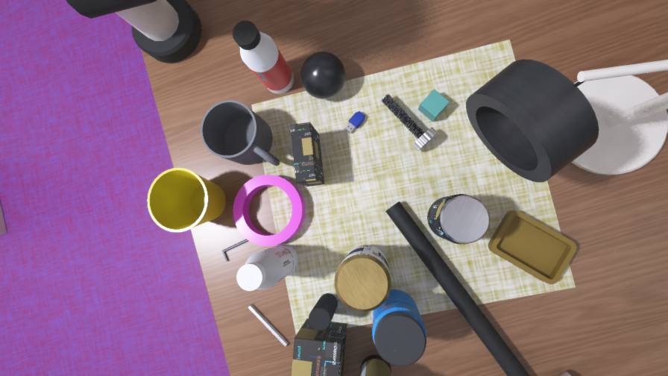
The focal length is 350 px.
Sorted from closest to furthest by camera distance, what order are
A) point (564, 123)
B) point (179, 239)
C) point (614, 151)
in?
point (564, 123) < point (614, 151) < point (179, 239)

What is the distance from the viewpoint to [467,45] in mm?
531

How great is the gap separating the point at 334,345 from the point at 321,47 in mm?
434

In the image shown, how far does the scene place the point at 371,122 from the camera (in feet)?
1.775

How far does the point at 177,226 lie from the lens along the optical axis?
1.628 ft

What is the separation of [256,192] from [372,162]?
18.7 cm

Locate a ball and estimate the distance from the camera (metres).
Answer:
[323,75], 0.489 metres

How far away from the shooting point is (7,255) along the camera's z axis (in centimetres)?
128.4

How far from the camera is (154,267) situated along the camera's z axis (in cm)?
121.2

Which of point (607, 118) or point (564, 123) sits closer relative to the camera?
point (564, 123)

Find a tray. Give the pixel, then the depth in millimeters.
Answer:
[532, 247], 499 millimeters

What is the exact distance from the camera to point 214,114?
1.667ft

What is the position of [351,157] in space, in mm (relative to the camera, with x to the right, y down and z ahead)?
(27, -46, 541)

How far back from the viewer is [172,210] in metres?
0.523

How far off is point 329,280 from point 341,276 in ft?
0.423

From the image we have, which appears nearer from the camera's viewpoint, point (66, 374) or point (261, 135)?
point (261, 135)

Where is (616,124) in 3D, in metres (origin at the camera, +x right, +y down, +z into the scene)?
(0.375, -0.085, 0.471)

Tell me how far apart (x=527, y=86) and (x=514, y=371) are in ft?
1.254

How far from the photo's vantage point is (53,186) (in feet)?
4.196

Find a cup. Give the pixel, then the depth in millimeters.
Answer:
[184,200], 553 millimeters

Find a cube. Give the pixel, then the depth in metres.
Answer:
[433,105], 0.502 metres
